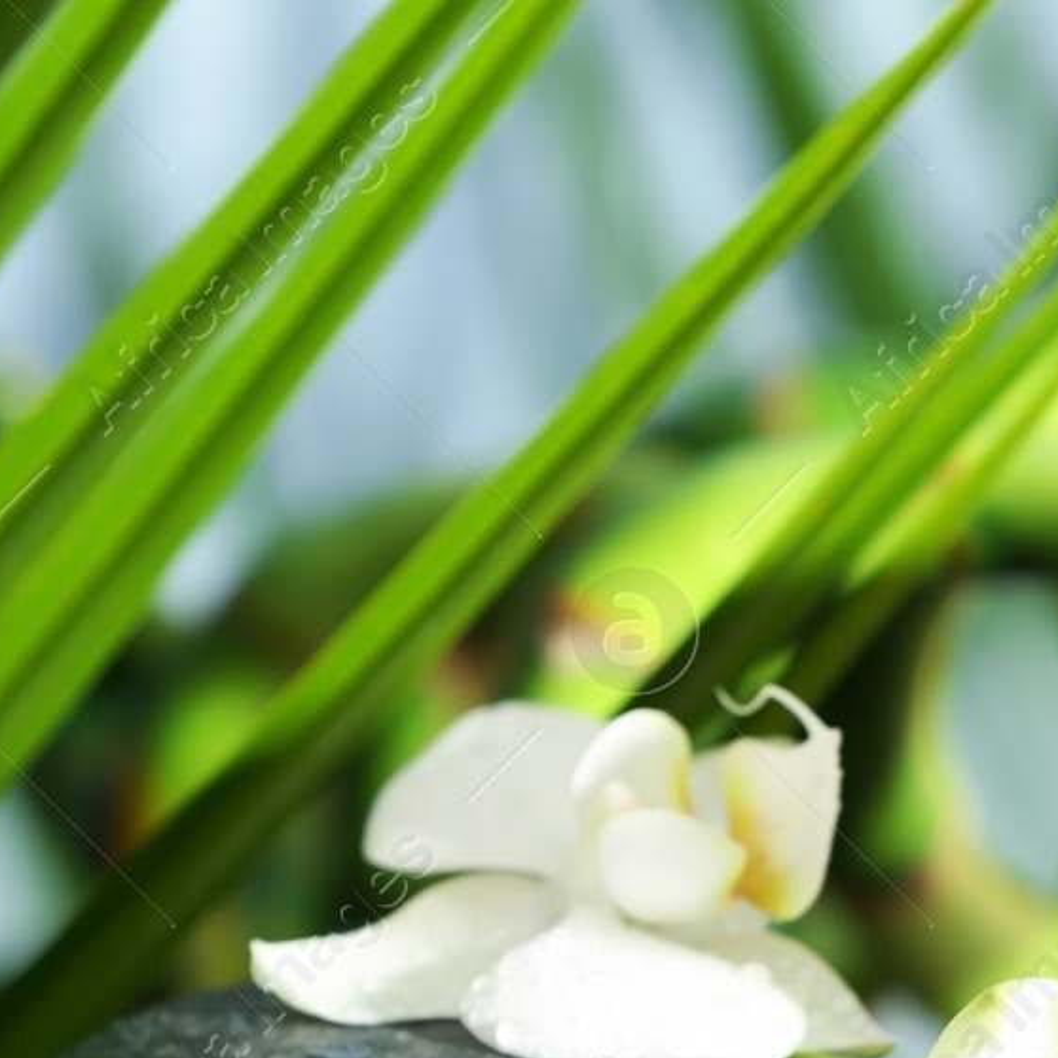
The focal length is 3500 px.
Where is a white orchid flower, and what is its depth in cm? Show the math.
Position in the image: (600, 895)
Opposite edges: (255, 945), (818, 890)
Apparent span = sqrt((818 - 255)**2 + (945 - 890)**2) = 566 px
Real span ~ 5.6 cm
Distance = focal length * real span / apparent span = 3500 * 5.6 / 566 = 34.6 cm
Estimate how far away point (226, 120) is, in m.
0.453
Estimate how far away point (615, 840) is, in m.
0.343
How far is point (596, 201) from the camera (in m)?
0.474
